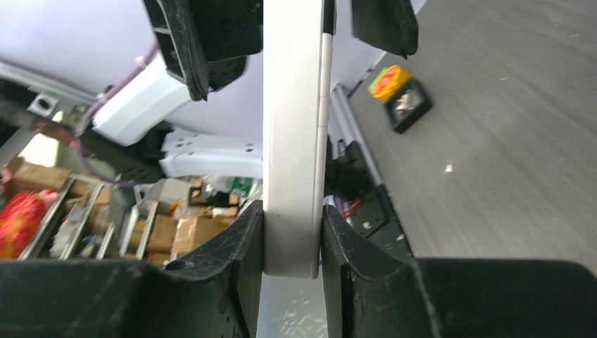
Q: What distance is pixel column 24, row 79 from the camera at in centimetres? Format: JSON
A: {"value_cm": 62.1}
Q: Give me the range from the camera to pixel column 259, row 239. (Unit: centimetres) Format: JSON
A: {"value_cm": 11.7}
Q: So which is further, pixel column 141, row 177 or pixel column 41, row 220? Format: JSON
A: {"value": "pixel column 41, row 220"}
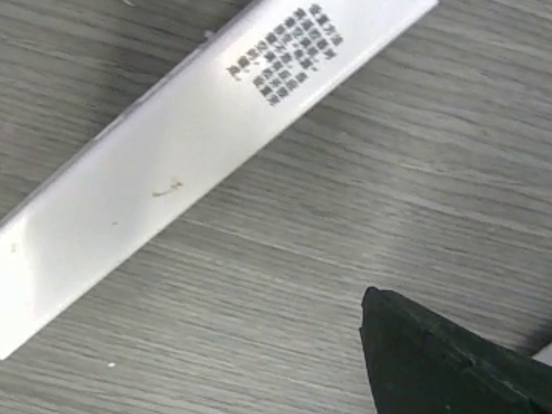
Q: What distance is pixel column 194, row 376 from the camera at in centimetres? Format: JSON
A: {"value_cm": 21.8}
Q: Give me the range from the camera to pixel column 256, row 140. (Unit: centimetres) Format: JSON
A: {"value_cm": 17.5}
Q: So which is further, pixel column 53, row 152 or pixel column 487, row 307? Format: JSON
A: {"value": "pixel column 487, row 307"}
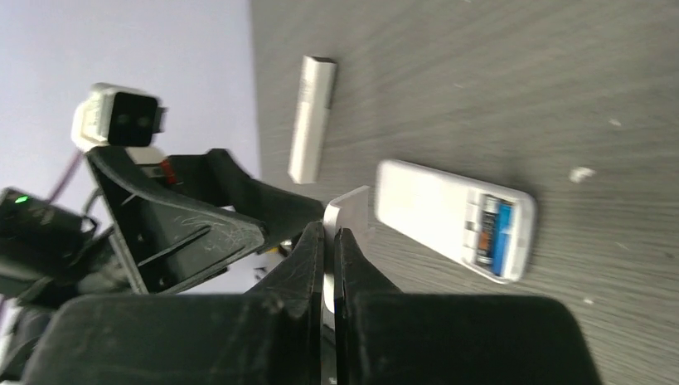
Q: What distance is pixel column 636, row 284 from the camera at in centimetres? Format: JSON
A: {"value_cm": 15.8}
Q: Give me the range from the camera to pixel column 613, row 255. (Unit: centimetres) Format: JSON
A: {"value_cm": 16.6}
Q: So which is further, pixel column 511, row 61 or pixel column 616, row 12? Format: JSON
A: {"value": "pixel column 511, row 61"}
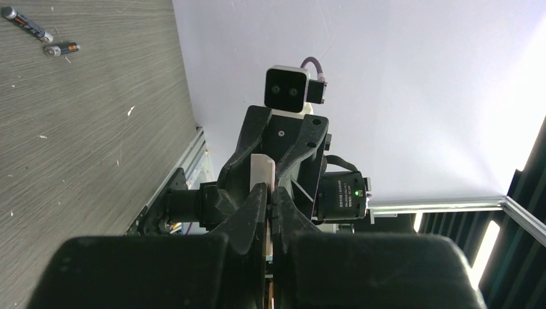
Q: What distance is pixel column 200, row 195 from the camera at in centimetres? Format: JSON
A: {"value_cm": 51.7}
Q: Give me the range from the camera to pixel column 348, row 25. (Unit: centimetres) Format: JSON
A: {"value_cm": 66.7}
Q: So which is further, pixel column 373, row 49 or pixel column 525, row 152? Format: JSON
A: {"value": "pixel column 525, row 152"}
